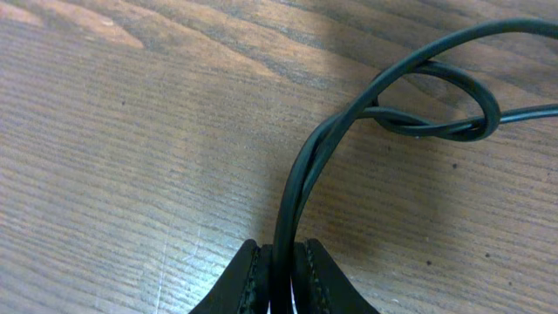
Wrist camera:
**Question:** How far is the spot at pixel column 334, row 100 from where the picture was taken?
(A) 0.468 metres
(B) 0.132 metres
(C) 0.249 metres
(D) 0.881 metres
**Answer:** B

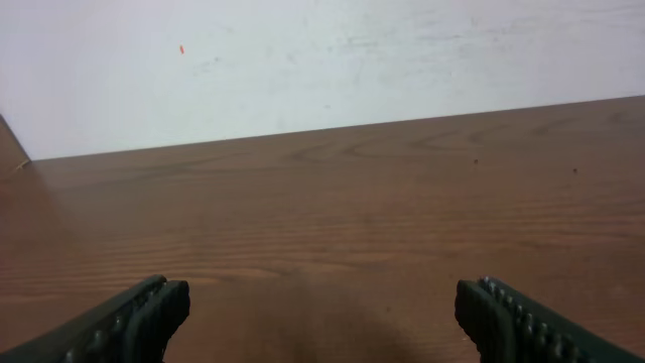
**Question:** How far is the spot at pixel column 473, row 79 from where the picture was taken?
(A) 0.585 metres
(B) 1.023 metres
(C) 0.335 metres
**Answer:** A

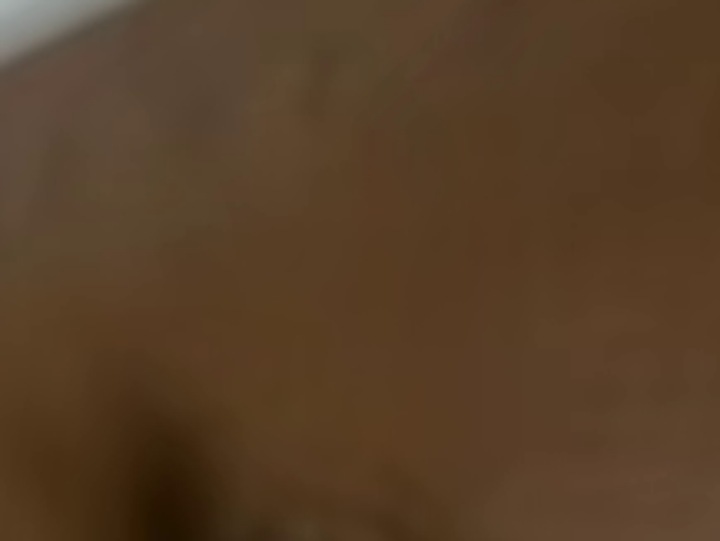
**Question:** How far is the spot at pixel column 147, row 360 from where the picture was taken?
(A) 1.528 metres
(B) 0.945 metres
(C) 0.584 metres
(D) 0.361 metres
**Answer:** C

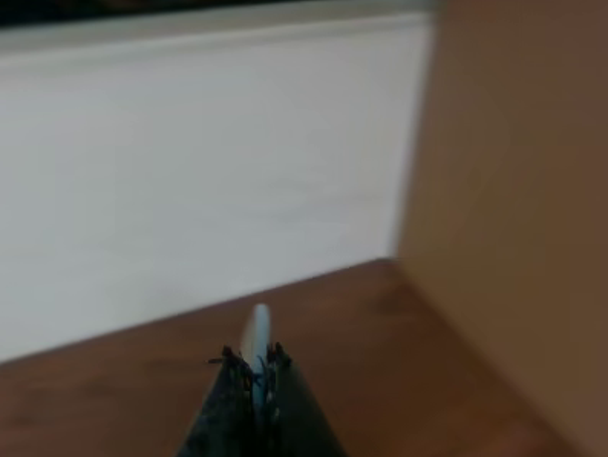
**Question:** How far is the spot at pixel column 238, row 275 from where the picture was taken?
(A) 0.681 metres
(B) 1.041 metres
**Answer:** A

